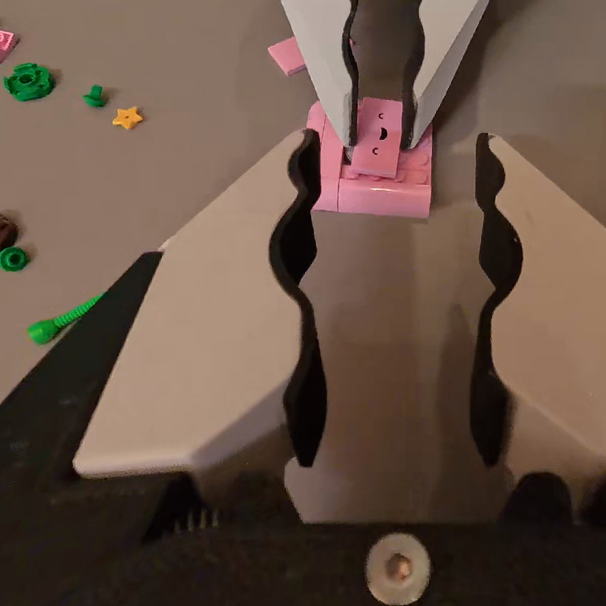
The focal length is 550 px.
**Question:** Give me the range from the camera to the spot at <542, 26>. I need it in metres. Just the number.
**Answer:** 0.212

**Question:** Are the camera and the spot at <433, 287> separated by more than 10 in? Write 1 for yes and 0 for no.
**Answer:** 0

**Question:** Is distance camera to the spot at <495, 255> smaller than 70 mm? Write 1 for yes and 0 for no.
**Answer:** 0

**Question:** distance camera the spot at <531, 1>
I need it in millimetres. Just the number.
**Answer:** 218

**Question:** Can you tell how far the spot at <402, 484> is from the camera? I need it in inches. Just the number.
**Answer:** 6.4

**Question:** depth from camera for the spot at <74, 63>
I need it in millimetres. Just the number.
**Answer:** 229

